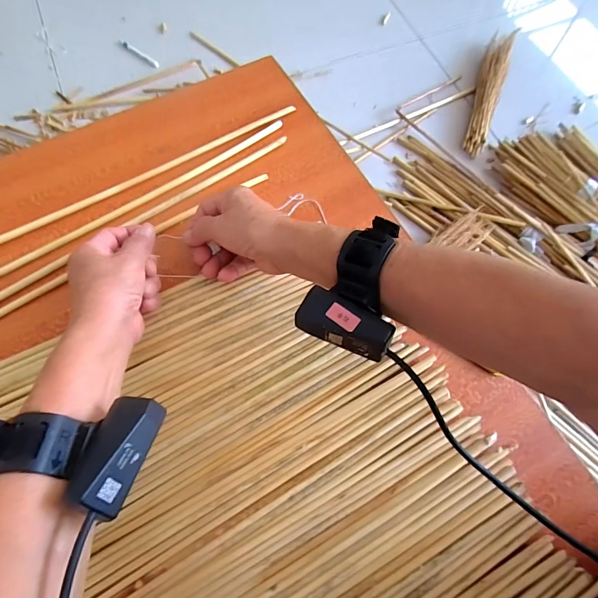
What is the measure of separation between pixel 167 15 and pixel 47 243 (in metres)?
0.766

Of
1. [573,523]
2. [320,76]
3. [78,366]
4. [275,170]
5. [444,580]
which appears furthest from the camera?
[320,76]

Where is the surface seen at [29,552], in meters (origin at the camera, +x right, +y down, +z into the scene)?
(-0.150, 0.141, 0.213)

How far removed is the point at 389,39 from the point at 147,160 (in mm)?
707

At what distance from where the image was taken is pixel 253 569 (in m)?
0.316

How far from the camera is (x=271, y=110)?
0.502m

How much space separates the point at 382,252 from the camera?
275 millimetres

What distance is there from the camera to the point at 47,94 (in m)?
0.819

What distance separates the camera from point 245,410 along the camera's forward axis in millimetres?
359

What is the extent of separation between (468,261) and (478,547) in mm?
252

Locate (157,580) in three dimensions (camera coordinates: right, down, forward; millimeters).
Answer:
(-115, 229, 312)

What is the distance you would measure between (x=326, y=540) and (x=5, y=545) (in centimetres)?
22.7

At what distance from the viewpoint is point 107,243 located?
36.8 centimetres

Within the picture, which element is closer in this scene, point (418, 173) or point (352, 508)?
point (352, 508)

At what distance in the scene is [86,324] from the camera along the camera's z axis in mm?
289

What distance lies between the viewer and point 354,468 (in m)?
0.345

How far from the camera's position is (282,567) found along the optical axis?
31.7cm

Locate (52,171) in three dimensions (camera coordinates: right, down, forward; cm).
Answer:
(-29.3, -15.2, 45.6)

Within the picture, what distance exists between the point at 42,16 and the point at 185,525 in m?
1.149

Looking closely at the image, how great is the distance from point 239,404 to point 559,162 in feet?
2.521

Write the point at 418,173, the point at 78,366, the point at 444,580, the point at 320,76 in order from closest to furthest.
the point at 78,366 → the point at 444,580 → the point at 418,173 → the point at 320,76

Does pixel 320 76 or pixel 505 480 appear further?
pixel 320 76

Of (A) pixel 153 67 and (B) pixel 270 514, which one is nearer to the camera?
(B) pixel 270 514
